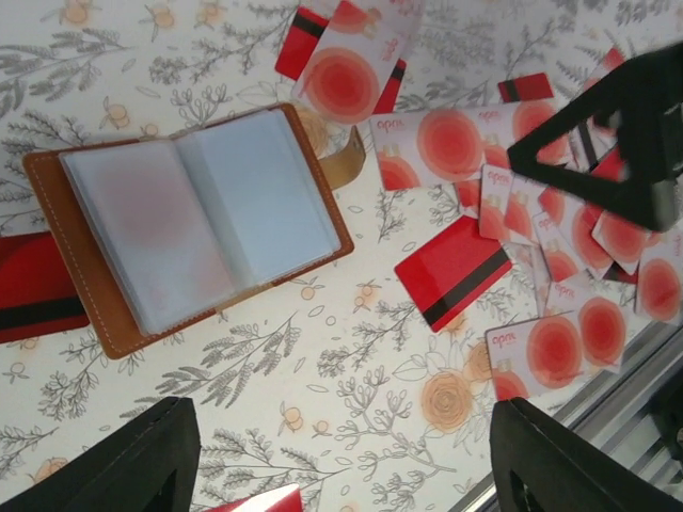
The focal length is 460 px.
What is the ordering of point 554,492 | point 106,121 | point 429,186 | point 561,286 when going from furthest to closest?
1. point 561,286
2. point 429,186
3. point 106,121
4. point 554,492

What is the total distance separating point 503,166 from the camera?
13.67 inches

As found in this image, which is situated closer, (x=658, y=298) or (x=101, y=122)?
(x=101, y=122)

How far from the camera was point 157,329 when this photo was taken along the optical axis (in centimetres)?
21.8

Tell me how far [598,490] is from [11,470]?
267mm

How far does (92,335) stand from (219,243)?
8.2 cm

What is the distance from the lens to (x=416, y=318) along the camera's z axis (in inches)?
12.27

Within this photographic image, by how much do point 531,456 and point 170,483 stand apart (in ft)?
0.218

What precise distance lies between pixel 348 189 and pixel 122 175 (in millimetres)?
138

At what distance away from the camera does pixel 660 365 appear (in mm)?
384

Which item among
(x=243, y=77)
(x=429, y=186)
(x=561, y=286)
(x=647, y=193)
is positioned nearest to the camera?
(x=647, y=193)

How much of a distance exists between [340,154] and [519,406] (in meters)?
0.235

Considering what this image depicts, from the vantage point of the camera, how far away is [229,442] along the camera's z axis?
262 mm

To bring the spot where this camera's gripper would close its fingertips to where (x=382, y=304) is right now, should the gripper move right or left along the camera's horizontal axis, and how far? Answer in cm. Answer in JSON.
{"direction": "right", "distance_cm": 2.6}

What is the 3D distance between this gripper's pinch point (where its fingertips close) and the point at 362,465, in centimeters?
21.5

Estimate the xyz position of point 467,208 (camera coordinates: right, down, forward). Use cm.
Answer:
(9.1, -3.4, 33.5)

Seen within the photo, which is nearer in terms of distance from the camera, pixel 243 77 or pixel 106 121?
pixel 106 121

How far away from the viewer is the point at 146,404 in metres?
0.249

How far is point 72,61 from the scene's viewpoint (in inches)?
10.06

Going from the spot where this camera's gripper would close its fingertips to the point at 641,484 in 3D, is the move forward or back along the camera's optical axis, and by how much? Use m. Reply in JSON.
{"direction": "back", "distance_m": 0.038}

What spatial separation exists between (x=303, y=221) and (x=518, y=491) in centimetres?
21.1

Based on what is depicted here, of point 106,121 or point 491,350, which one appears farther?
point 491,350

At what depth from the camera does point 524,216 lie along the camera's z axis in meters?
0.349

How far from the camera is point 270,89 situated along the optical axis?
0.295 metres

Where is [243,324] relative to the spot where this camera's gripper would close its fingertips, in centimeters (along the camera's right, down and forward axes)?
(-5.9, 0.6, 17.7)

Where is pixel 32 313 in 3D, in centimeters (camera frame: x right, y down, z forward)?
(-15.9, 2.9, 23.5)

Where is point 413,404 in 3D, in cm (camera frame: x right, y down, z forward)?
(4.7, 9.8, 30.4)
